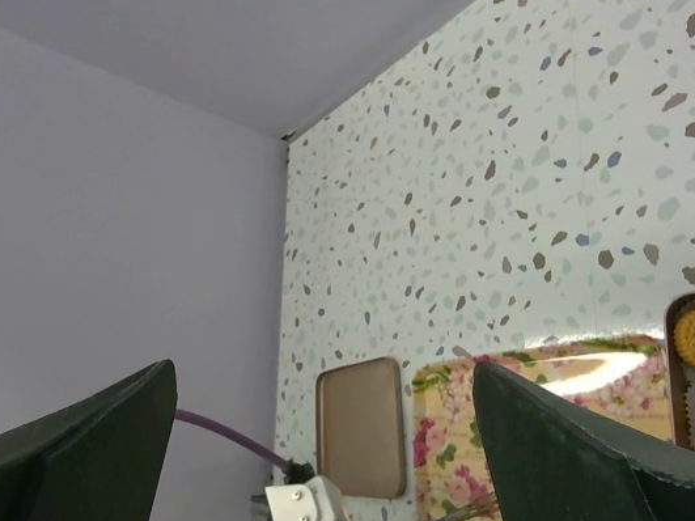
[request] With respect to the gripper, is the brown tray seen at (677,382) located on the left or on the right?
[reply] Right, judging by the image.
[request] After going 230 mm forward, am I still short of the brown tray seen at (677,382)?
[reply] no
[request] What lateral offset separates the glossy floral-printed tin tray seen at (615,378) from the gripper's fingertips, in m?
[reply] 0.261 m to the right or so.
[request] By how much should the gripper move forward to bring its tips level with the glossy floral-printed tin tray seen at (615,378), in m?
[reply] About 0.168 m along the axis.
